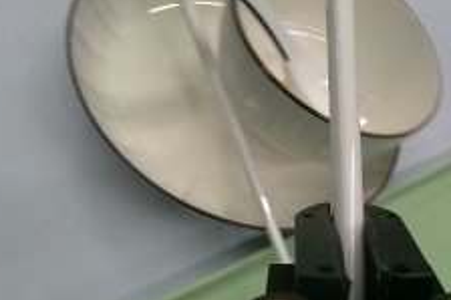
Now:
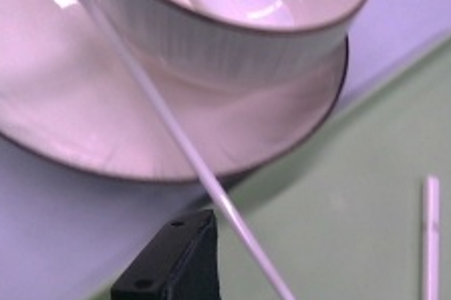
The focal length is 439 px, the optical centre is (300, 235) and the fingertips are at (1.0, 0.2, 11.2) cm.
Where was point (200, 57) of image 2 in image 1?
[293, 133]
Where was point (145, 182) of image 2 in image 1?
[215, 217]
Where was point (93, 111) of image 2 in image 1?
[184, 146]
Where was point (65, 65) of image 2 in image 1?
[169, 102]
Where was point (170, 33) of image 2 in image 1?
[277, 111]
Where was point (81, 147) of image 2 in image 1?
[171, 176]
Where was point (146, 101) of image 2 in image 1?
[233, 150]
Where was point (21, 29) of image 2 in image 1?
[142, 64]
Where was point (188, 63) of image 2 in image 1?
[280, 133]
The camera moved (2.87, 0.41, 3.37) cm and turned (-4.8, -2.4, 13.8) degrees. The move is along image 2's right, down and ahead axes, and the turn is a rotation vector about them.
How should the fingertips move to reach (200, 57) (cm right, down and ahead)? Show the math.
Match in image 1: (293, 133)
Lens distortion: small
Without the rotation = (293, 133) rotated by (4.8, 2.4, -13.8) degrees = (282, 96)
Parallax in x = 282 − 200 = 82 px
Pixels from centre = 282 − 300 = -18 px
Depth = (focal length × move right − pixels from centre × move ahead) ÷ parallax = (439 × 2.87 − (-18) × 3.37) ÷ 82 = (1259.93 − (-60.66)) ÷ 82 = 1320.59 ÷ 82 = 16.1 cm
Right of the camera = (x − centre x) × depth ÷ focal length = (200 − 300) × 16.1 ÷ 439 = -3.7 cm
Down from the camera = (y − centre y) × depth ÷ focal length = (57 − 235) × 16.1 ÷ 439 = -6.5 cm
Offset = (right, down, depth) − fingertips = (-3.7, -6.5, 16.1) − (1.0, 0.2, 11.2) = (-4.7, -6.7, 4.9) cm
If I closed now, would that point be between the fingertips? no
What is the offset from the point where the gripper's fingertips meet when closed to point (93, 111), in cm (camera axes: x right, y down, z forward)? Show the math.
Match in image 1: (184, 146)
Lens distortion: small
Without the rotation = (184, 146) rotated by (4.8, 2.4, -13.8) degrees = (179, 137)
Parallax in x = 179 − 93 = 86 px
Pixels from centre = 179 − 300 = -121 px
Depth = (focal length × move right − pixels from centre × move ahead) ÷ parallax = (439 × 2.87 − (-121) × 3.37) ÷ 86 = (1259.93 − (-407.77)) ÷ 86 = 1667.7 ÷ 86 = 19.4 cm
Right of the camera = (x − centre x) × depth ÷ focal length = (93 − 300) × 19.4 ÷ 439 = -9.1 cm
Down from the camera = (y − centre y) × depth ÷ focal length = (111 − 235) × 19.4 ÷ 439 = -5.5 cm
Offset = (right, down, depth) − fingertips = (-9.1, -5.5, 19.4) − (1.0, 0.2, 11.2) = (-10.1, -5.7, 8.2) cm
If I closed now, would that point be between the fingertips? no
